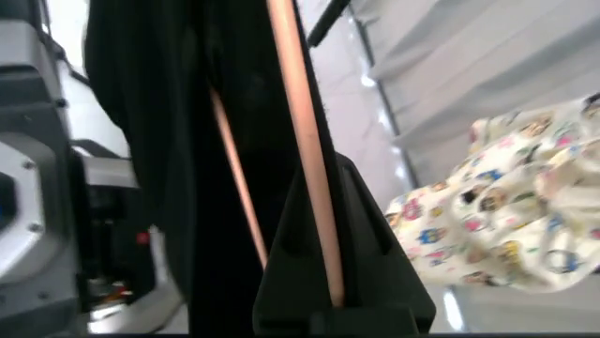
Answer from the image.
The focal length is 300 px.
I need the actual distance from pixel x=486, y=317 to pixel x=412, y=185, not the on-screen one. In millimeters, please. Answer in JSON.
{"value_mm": 655}
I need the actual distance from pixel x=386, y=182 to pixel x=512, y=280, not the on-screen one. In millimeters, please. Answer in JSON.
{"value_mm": 1115}
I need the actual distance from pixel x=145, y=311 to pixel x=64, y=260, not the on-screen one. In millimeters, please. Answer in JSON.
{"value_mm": 509}
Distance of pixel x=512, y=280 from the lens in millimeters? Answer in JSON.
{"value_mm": 395}
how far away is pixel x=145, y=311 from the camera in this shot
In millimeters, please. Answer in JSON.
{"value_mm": 714}
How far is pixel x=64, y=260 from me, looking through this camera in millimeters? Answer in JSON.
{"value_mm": 291}
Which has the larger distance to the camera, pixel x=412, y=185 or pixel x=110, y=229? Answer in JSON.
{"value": "pixel x=412, y=185"}
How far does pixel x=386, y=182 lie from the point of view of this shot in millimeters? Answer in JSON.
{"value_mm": 1497}
